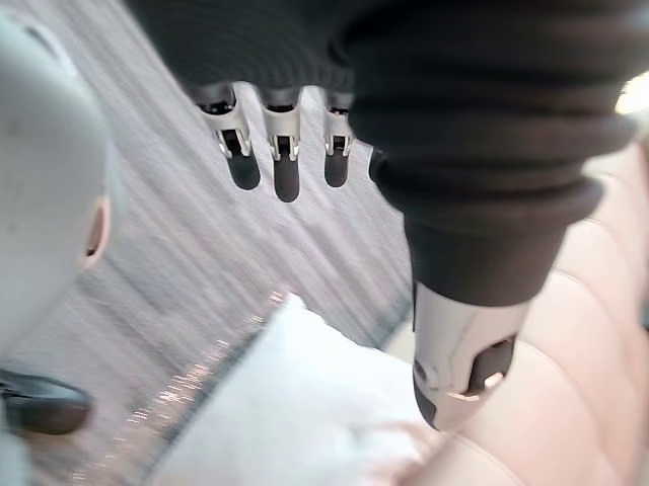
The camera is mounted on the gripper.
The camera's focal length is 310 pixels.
In camera coordinates, the spot at <51, 112> has a depth of 17 centimetres.
Looking through the camera, the spot at <566, 249> is about 68 centimetres away.
The distance from the camera to the spot at <305, 343> is 53 centimetres.
In camera coordinates, the spot at <402, 461> has a depth of 37 centimetres.
Straight-line distance, the spot at <378, 74> to the spot at <305, 343>: 51 centimetres.
The estimated depth of the spot at <378, 74> from the camera is 5 centimetres.
